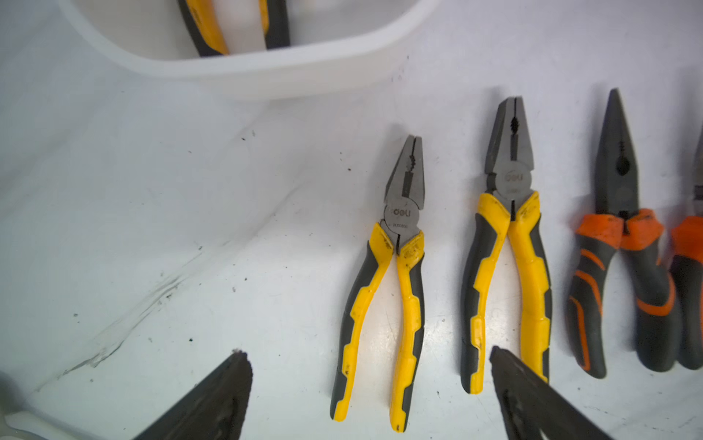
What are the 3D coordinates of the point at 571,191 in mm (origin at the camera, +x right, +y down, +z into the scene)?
(133, -18, 158)

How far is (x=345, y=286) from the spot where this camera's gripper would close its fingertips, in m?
0.07

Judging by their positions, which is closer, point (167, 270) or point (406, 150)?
point (406, 150)

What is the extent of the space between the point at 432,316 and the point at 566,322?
0.298 feet

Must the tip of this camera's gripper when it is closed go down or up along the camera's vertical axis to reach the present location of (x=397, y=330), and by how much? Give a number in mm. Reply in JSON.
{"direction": "down", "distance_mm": 21}

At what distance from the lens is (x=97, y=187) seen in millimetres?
165

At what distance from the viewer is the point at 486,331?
0.556 feet

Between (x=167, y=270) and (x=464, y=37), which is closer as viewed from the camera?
(x=464, y=37)

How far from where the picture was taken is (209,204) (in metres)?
0.16

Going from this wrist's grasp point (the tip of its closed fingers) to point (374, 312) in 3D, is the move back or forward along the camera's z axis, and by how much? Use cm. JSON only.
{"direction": "forward", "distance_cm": 7.5}

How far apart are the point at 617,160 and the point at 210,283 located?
269 mm

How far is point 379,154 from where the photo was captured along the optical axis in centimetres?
15.8

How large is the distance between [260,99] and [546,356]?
0.769ft

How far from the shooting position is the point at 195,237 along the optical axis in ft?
0.55

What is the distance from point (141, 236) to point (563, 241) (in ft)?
0.93

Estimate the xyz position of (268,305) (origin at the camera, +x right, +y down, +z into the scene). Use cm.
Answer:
(-6.6, 5.5, 17.1)

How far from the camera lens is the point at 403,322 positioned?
0.559 ft

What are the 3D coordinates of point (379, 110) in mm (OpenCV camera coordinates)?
(10, -65, 155)

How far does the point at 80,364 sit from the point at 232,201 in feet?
0.54

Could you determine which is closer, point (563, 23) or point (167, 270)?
point (563, 23)

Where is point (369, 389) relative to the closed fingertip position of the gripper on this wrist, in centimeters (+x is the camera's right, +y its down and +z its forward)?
(0.4, 6.2, 8.1)

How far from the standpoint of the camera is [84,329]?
0.579ft

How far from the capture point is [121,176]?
164mm

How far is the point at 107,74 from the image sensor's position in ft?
0.51

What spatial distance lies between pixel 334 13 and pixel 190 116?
4.28 inches
